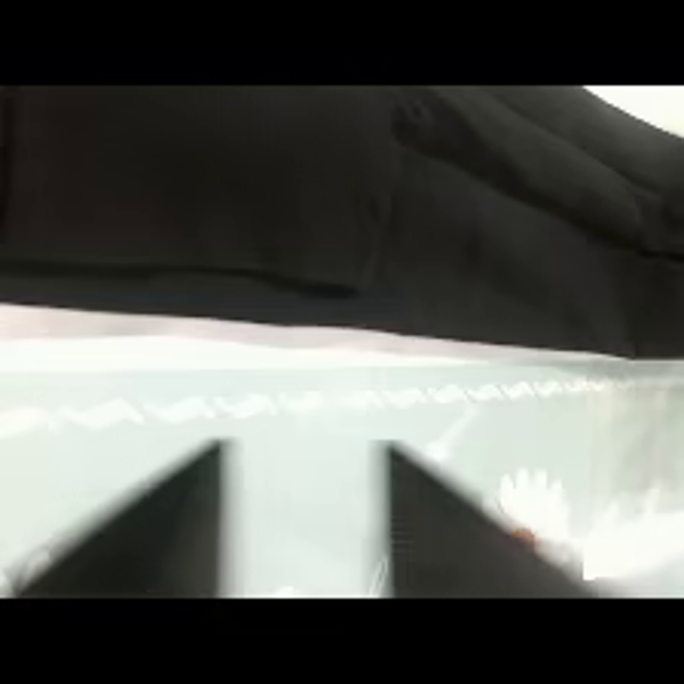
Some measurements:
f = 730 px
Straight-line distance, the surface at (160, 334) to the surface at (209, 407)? 4.0cm
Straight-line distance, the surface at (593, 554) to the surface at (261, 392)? 33.0cm
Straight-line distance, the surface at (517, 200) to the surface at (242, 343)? 19.7cm
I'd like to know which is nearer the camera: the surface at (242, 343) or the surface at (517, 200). the surface at (242, 343)
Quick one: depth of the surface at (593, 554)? 53.9cm
